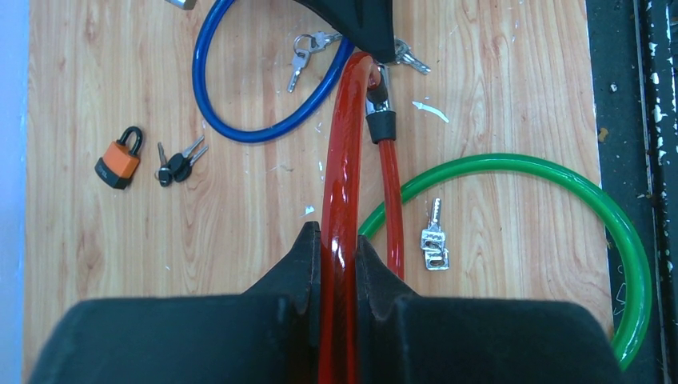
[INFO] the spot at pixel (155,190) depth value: 39.8 cm
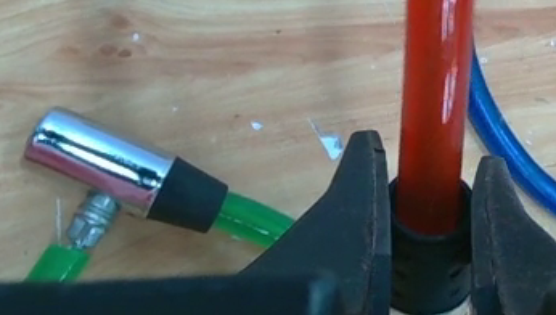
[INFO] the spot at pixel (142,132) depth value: 25.0 cm
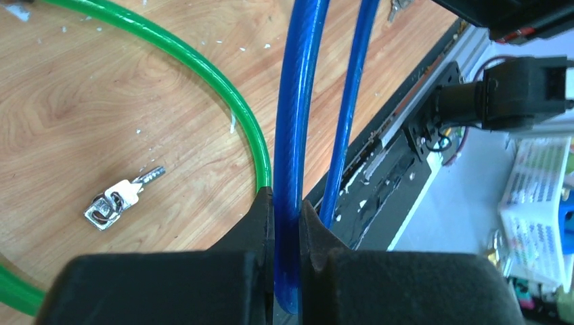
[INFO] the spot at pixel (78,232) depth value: 17.8 cm
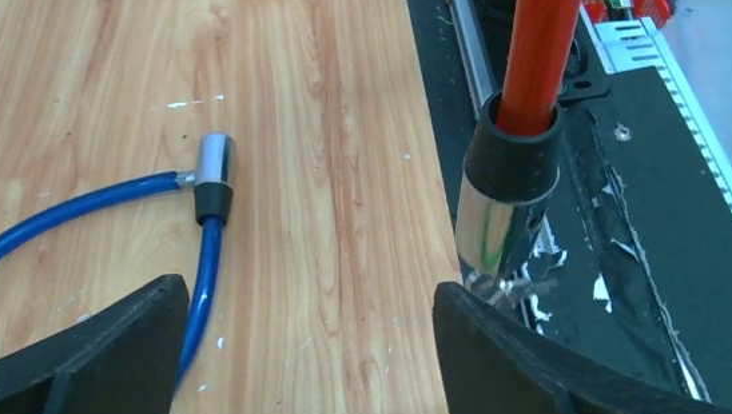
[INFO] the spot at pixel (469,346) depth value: 11.4 cm
